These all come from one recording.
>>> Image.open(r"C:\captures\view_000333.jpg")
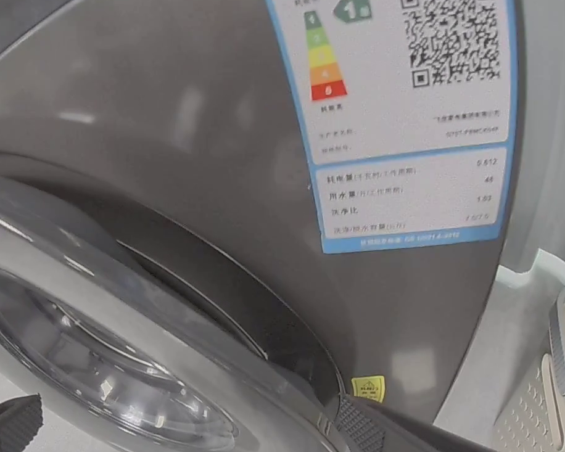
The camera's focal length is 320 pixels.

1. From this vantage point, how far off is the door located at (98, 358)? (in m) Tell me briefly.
About 0.379 metres.
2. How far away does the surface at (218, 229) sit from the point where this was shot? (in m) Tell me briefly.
Depth: 0.130 metres.
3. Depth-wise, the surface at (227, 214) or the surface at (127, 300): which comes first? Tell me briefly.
Looks like the surface at (127, 300).
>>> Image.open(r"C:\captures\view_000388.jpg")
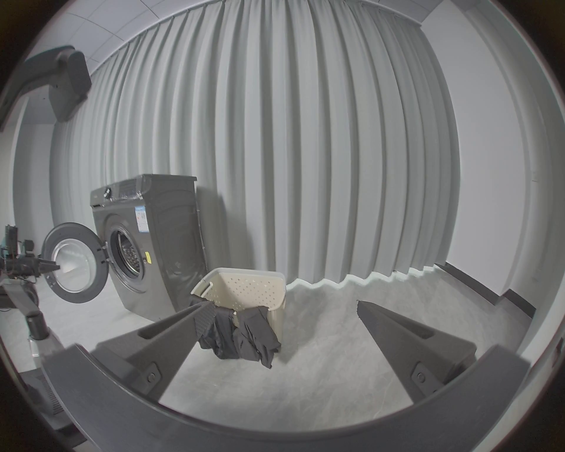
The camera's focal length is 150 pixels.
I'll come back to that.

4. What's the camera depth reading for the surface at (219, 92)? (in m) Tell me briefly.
Maybe 0.861 metres.
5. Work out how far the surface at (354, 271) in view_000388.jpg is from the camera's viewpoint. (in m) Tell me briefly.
It's about 1.169 metres away.
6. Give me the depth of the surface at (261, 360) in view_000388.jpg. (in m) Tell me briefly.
The camera is 0.478 metres from the surface at (261, 360) in view_000388.jpg.
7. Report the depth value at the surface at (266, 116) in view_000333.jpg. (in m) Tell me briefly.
It's roughly 0.099 metres from the lens.
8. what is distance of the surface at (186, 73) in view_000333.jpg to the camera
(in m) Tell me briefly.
Its depth is about 0.092 metres.
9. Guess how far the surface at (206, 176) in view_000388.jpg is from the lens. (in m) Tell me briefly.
It's about 0.986 metres away.
